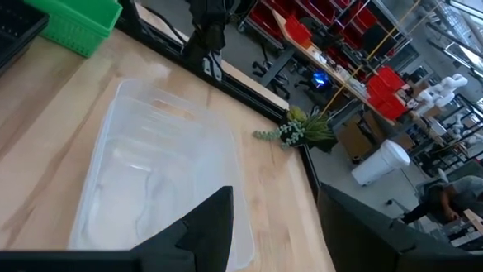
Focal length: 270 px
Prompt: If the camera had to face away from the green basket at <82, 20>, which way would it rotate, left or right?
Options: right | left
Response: right

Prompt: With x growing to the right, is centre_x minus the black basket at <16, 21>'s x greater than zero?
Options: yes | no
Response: yes

